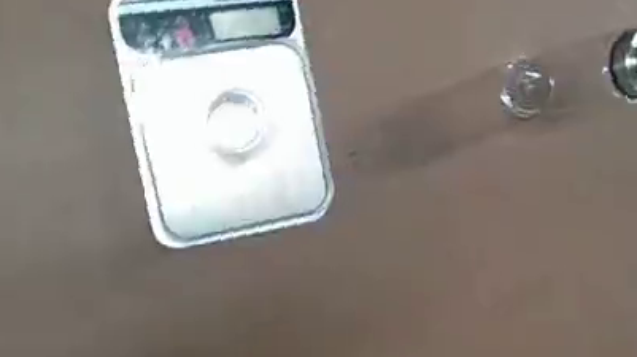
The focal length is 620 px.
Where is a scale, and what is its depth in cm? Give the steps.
Pixel: (218, 91)
Endpoints: (131, 123), (313, 87)
Size in pixels = √((313 − 131)² + (123 − 87)²) = 186 px
True size ≈ 14.7 cm
Depth = focal length × true size / size in pixels = 620 × 14.7 / 186 = 49.0 cm
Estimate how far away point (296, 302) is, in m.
0.549
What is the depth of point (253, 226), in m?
0.505
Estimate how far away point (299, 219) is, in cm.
51.6
